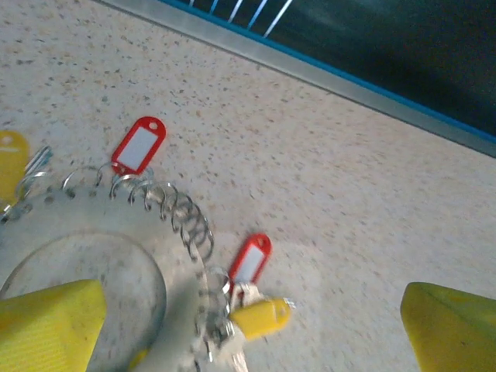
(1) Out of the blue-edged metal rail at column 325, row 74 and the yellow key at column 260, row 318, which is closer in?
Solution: the yellow key
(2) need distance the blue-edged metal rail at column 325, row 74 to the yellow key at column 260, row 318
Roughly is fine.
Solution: 24 centimetres
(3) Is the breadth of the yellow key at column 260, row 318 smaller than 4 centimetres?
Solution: yes
